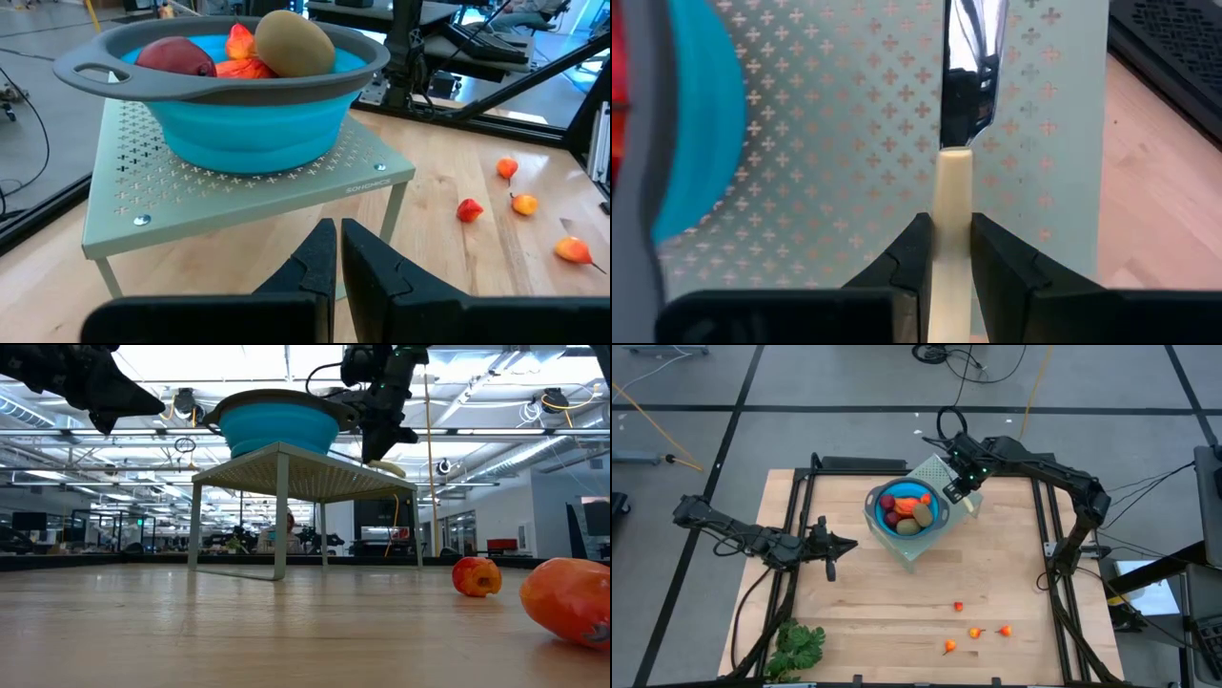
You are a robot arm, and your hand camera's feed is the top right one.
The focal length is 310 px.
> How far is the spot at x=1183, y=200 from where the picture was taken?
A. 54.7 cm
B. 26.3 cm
B.
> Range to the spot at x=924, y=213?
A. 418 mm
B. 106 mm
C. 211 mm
B.
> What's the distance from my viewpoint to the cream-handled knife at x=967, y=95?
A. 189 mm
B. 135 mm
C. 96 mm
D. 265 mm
B.
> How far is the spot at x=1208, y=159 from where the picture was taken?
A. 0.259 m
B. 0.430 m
A.
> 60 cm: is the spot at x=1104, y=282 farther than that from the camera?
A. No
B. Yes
A.
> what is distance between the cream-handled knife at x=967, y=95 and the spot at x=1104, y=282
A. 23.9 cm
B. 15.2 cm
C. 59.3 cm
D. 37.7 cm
A.
